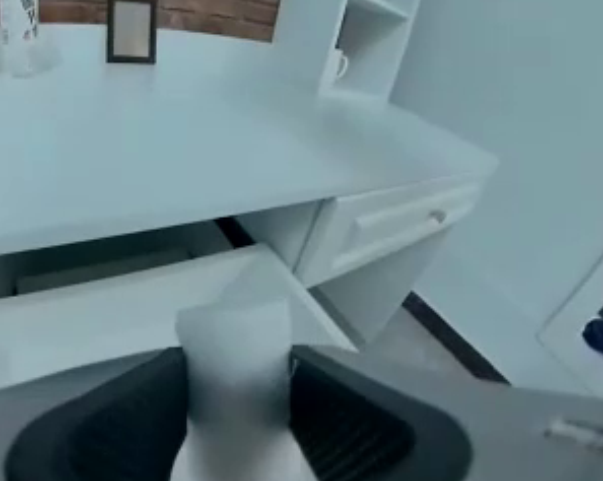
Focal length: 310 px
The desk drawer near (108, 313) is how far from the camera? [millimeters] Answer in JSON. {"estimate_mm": 267}
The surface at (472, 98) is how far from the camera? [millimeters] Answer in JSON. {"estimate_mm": 931}
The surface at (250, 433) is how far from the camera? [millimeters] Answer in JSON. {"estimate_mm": 112}
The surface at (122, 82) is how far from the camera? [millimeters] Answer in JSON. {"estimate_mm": 398}
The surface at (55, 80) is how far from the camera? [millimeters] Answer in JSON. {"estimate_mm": 335}
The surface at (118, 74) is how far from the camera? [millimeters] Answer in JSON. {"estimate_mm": 429}
